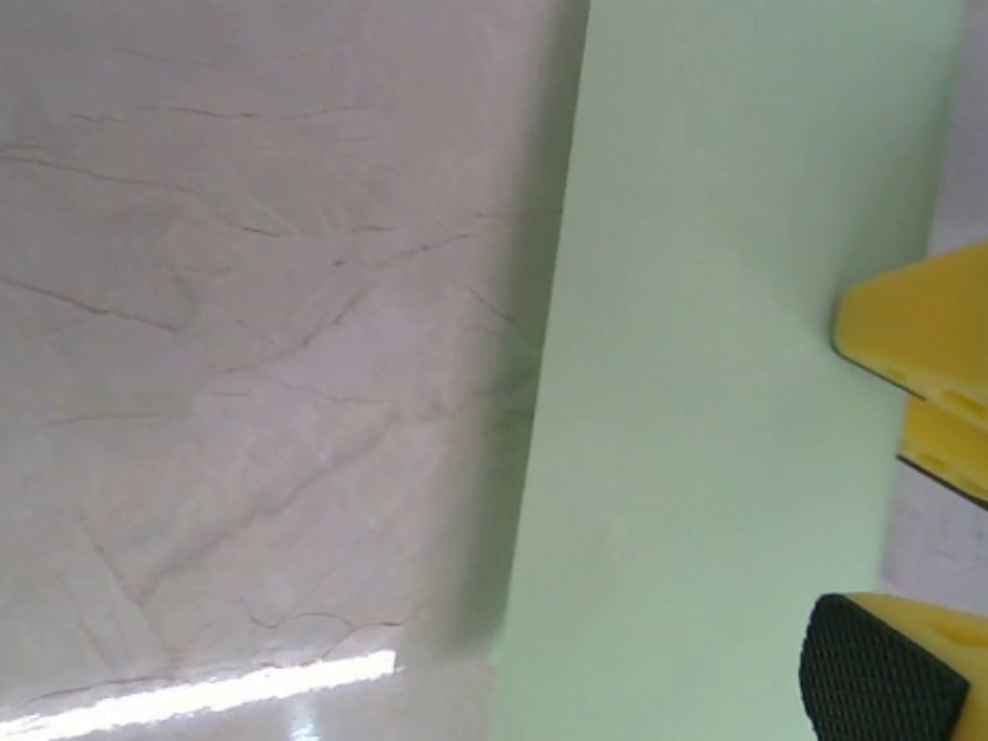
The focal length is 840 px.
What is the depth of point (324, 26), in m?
0.175
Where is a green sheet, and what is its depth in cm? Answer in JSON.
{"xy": [765, 96], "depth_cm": 19.4}
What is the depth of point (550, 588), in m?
0.194
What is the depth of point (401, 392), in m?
0.188
